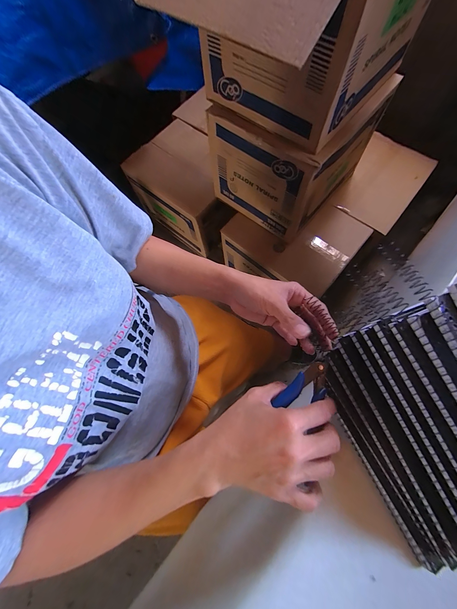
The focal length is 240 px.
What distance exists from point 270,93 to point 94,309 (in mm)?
580

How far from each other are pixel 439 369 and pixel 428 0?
794 mm

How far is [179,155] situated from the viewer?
36.72 inches

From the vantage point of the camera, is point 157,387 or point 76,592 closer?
point 157,387

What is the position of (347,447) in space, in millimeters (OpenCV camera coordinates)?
(127, 153, 255)

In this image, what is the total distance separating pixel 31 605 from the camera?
843 millimetres

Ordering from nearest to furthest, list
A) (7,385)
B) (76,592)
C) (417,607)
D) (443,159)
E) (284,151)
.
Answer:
(7,385) → (417,607) → (284,151) → (76,592) → (443,159)

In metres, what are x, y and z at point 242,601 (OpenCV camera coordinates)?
(0.013, 0.275, 0.220)

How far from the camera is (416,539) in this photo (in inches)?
8.76

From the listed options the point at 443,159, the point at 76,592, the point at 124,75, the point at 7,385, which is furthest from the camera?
the point at 124,75

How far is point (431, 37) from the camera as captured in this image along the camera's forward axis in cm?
82.7

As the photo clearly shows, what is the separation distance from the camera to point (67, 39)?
0.641 m

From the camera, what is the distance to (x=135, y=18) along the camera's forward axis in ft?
2.156

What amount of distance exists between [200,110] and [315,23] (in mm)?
1001

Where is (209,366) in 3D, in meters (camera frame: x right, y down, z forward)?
(-0.037, 0.117, 0.448)

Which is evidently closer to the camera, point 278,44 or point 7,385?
point 7,385

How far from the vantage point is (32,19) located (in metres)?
0.587

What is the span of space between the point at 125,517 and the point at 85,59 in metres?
1.056

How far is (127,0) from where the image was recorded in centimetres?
63.0

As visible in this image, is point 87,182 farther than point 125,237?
No

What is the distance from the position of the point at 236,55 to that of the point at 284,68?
0.393ft

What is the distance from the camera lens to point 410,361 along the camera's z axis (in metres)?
0.201

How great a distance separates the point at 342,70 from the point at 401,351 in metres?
0.466
